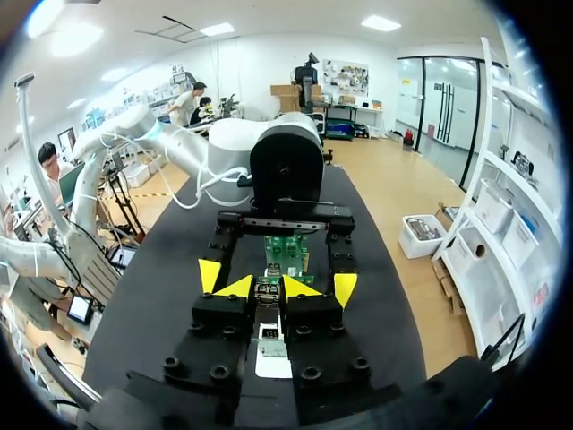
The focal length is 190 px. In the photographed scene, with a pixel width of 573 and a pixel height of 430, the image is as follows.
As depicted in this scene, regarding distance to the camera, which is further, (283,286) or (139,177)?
(139,177)

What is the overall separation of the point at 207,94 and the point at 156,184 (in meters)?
2.355

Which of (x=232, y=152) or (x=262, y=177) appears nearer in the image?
(x=262, y=177)

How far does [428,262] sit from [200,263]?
164.5 cm

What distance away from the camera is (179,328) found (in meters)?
0.273

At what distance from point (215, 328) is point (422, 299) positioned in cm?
141.2

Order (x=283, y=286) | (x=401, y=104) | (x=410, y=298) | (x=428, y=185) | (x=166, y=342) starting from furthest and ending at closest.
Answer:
(x=401, y=104) → (x=428, y=185) → (x=410, y=298) → (x=166, y=342) → (x=283, y=286)

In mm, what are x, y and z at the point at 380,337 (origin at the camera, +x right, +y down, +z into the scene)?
(180, 221, 236)

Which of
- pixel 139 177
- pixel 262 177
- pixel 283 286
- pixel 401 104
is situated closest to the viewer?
pixel 283 286

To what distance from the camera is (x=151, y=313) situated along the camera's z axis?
0.951 ft

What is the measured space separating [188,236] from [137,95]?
5.397 meters

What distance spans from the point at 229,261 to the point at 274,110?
162.27 inches

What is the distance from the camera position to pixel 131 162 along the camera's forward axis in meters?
3.034

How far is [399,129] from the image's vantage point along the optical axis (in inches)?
145.28

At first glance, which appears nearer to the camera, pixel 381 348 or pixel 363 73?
pixel 381 348

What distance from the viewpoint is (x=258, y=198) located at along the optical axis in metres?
0.192

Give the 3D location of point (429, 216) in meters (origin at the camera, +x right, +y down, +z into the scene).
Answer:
(1.320, 0.057, 1.238)

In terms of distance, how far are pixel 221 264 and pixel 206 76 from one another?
4.478 meters

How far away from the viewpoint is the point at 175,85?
3284 mm

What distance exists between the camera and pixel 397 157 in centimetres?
282.0

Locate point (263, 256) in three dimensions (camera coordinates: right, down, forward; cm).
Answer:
(-2.8, 10.7, 42.2)

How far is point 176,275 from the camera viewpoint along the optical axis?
38.0cm

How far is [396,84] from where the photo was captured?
3.123 metres
